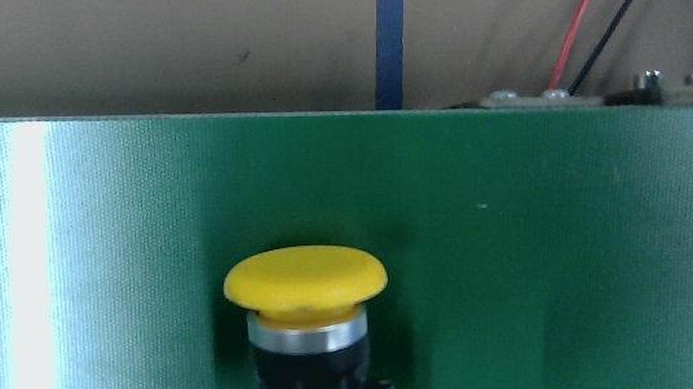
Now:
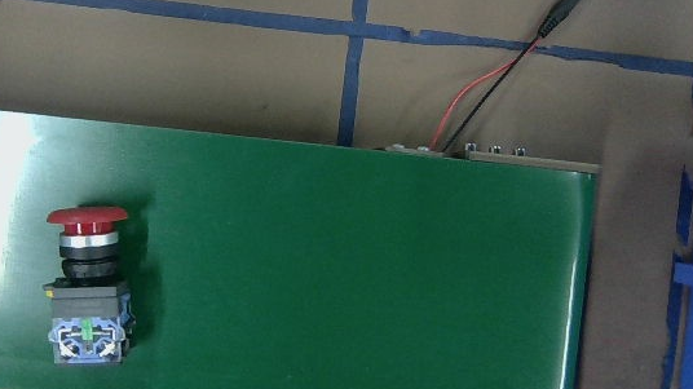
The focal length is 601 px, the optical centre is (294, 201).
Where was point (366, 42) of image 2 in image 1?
out of view
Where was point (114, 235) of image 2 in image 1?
moved
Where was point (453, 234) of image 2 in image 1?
[635, 261]
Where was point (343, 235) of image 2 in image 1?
[414, 289]
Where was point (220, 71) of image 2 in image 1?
[162, 5]
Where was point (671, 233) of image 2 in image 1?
out of view
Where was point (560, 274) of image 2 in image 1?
out of view
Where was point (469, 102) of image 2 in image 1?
[604, 3]
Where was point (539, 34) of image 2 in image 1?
out of view
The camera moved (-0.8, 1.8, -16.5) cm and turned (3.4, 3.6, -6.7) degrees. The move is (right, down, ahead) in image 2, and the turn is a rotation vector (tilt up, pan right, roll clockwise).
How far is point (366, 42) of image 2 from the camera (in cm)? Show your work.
Same point in image 1: out of view, so can't triangulate
Depth by eye ~ 39.6 cm
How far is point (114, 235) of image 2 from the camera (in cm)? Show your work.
Same point in image 1: it moved, so can't triangulate
Depth by eye ~ 31.8 cm
